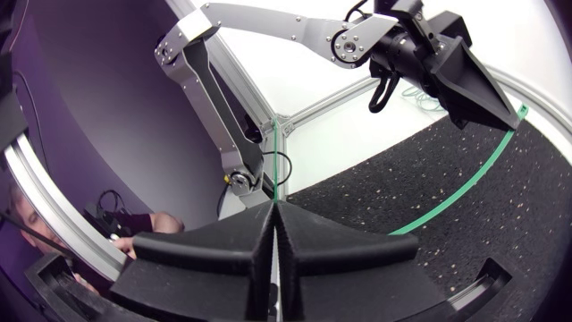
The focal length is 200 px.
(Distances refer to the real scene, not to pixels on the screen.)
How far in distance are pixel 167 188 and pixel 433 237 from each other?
146.3cm

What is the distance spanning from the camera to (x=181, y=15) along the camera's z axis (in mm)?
535

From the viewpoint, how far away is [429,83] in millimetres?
128

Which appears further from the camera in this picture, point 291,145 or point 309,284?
point 291,145

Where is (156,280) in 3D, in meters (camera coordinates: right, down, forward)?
(-0.026, 0.028, 0.032)

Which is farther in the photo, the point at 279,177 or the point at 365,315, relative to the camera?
the point at 279,177

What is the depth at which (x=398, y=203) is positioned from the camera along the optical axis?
0.288 metres

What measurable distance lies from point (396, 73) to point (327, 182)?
0.971 ft

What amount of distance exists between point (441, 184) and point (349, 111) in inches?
16.76

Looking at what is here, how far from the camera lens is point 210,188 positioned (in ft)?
5.006

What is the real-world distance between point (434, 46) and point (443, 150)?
0.281 metres

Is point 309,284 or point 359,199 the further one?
point 359,199

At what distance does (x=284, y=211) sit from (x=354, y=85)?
0.709m

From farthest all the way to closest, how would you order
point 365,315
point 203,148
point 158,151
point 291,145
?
point 203,148, point 158,151, point 291,145, point 365,315

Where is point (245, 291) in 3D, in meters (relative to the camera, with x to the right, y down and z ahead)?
(-0.007, 0.029, 0.034)

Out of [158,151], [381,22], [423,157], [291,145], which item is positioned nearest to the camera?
[381,22]

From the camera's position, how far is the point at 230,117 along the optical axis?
344 millimetres

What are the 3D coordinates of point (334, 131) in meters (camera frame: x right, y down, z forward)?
(0.172, -0.060, 0.596)

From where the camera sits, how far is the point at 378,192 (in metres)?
0.330

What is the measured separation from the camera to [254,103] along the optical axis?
27.79 inches

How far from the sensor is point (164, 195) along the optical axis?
1243 mm

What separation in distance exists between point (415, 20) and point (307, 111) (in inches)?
25.11

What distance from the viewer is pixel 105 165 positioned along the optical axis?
948 mm
